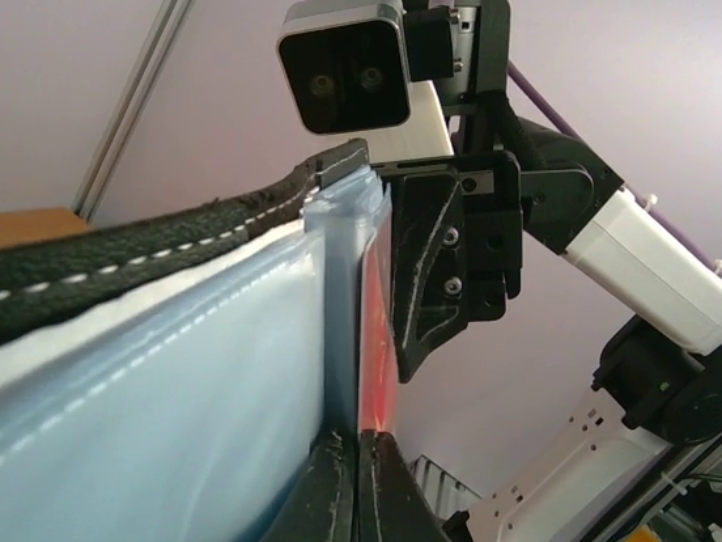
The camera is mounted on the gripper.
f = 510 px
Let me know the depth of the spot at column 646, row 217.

32.6 centimeters

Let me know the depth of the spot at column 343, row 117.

19.0 centimeters

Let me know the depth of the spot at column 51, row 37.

64.3 centimeters

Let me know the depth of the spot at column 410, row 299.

15.5 centimeters

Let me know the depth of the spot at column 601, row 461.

43.5 centimeters

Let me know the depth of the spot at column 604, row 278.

34.0 centimeters

